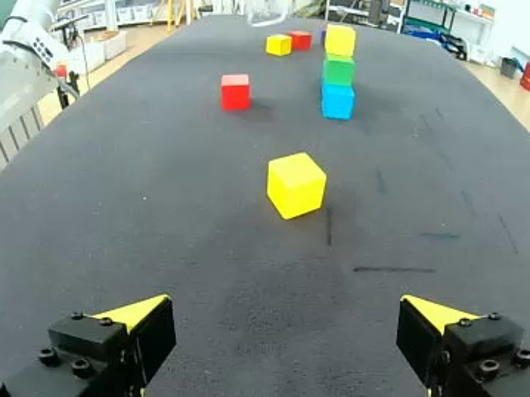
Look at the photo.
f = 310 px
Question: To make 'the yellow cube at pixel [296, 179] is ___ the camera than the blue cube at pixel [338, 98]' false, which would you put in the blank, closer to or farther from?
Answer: Farther from.

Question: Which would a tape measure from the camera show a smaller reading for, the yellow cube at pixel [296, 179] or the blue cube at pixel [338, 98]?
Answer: The yellow cube.

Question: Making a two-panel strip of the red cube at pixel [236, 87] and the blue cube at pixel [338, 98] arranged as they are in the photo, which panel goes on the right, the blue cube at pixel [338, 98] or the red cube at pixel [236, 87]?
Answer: The blue cube.

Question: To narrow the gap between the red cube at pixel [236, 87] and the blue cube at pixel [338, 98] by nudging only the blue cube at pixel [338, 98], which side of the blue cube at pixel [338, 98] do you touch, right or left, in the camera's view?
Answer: Right.

